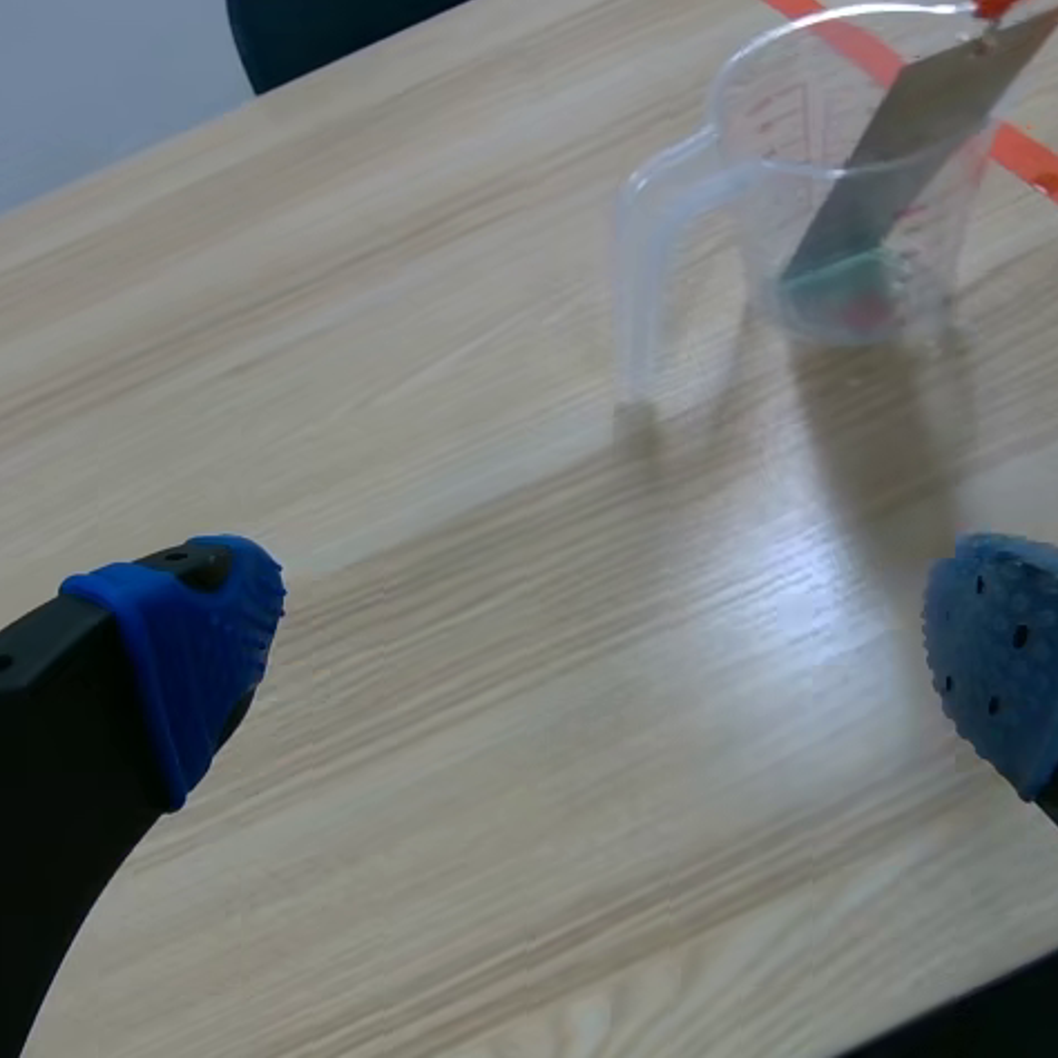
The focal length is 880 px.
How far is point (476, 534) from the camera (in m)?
0.321
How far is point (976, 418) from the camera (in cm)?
29.6
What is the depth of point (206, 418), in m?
0.394
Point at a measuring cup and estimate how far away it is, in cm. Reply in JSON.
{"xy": [791, 108], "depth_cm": 31.9}
